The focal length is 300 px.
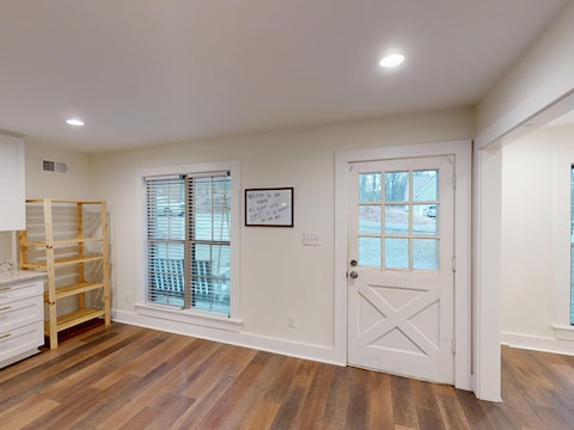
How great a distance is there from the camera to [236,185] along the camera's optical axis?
3.23 meters

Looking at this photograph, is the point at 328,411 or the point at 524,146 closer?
the point at 328,411

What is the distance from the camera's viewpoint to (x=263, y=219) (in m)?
3.14

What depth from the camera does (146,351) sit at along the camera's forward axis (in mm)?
3005

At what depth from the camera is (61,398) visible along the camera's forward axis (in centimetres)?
218

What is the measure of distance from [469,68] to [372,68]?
58 cm

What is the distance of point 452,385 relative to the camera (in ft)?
8.41

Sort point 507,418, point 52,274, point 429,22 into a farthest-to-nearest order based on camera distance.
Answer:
point 52,274 → point 507,418 → point 429,22

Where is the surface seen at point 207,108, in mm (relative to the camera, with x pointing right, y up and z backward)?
(-658, 874, -2372)

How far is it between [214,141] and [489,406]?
11.2 feet

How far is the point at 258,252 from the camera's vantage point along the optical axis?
3.18 meters

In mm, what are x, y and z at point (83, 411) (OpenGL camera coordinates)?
(-1489, -1430, -2053)

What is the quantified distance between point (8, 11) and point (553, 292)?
463 centimetres

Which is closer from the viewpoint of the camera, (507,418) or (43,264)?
(507,418)

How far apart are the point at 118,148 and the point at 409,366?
4.08 meters

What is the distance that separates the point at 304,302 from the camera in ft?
9.85

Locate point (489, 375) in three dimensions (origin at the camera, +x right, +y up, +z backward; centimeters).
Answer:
(152, -121, -234)

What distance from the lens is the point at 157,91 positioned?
6.61ft

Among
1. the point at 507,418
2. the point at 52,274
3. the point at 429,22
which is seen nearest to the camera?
the point at 429,22

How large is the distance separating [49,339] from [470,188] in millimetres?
4456

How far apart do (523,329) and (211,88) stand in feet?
12.6

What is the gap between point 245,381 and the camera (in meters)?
2.54
